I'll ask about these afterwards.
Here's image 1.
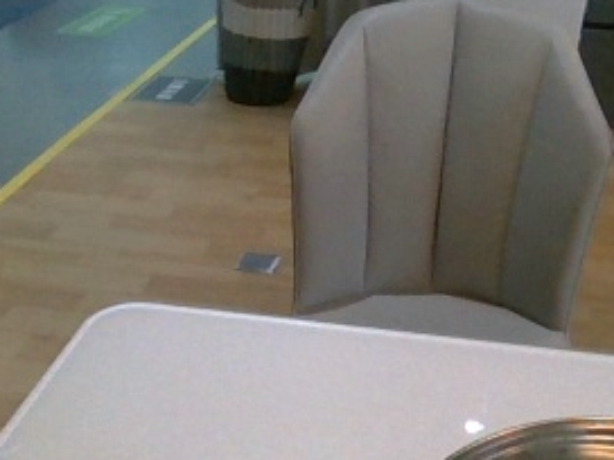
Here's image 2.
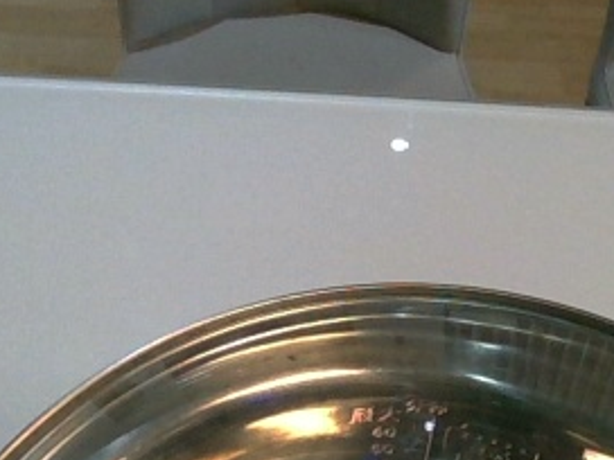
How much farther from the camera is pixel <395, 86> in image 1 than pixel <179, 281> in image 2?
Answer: 0.96 metres
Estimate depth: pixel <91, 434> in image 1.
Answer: 0.69 metres
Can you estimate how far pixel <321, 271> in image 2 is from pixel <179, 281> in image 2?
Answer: 0.08 metres
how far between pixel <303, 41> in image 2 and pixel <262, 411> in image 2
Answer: 1.00 metres
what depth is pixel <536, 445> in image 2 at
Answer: 0.24 metres
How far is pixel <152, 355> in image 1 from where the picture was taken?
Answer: 0.79 metres
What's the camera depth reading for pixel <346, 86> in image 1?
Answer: 1.40 metres
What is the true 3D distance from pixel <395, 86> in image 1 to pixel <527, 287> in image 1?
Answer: 0.38 metres
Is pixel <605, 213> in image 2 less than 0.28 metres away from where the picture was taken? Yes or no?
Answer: No
